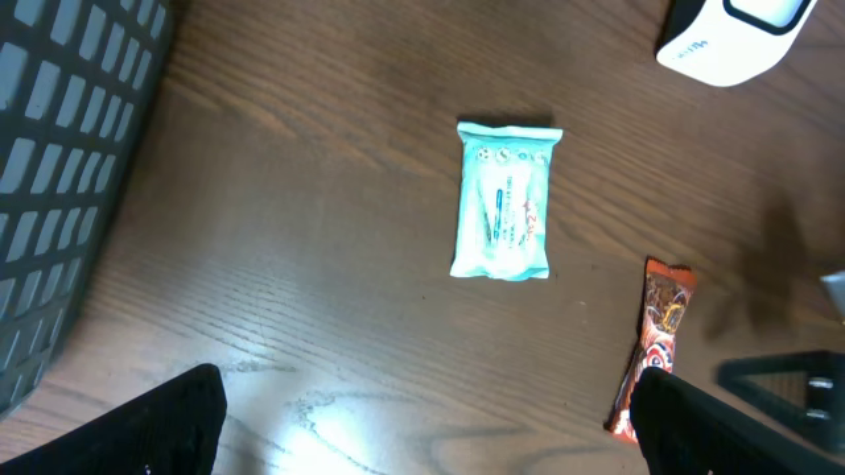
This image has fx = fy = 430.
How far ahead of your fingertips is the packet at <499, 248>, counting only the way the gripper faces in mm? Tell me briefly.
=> The packet at <499, 248>: 248 millimetres.
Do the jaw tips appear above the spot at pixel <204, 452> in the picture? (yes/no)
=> Yes.
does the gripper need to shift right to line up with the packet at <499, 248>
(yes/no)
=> Yes.
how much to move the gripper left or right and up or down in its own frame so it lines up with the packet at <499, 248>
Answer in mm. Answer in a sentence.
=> Shift 63 millimetres to the right and 94 millimetres down.
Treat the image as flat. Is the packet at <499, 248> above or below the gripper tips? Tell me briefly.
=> In the image, the packet at <499, 248> is above the gripper tips.
